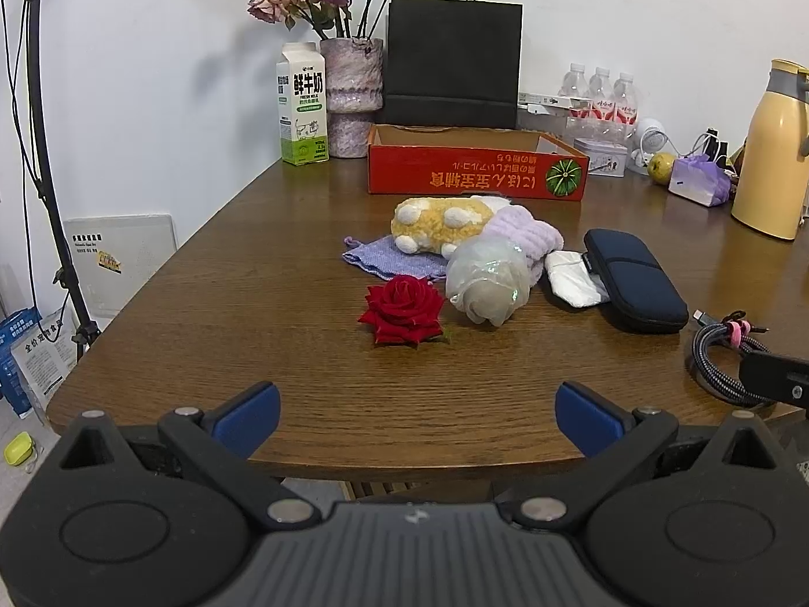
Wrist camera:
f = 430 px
In a selfie-style mirrored version of this photo, is the dark blue case @ 640,291 on the left side? yes
If a list named the black paper bag @ 454,52 as the bulky one and the red rose @ 402,311 as the compact one, would the list contain an error? no
Would recording the width of the black paper bag @ 454,52 in place of the width of the red rose @ 402,311 overestimate or underestimate the true width of the red rose @ 402,311? overestimate
